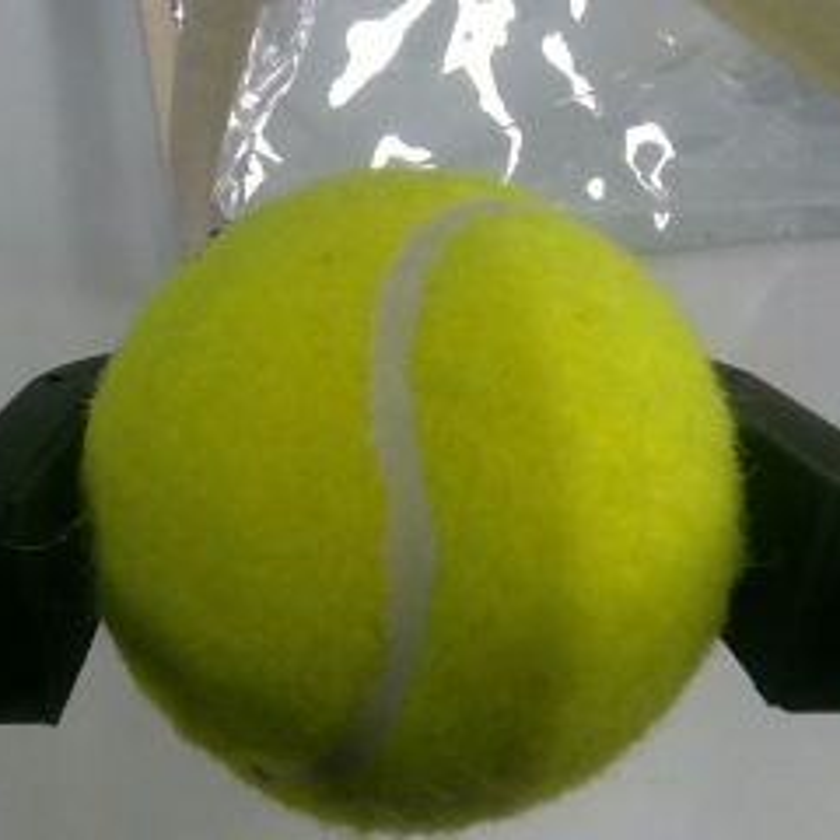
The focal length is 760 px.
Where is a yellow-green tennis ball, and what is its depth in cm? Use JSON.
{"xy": [411, 470], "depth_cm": 6.2}
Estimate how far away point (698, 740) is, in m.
0.259
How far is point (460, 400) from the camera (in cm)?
6.5
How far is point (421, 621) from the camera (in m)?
0.060
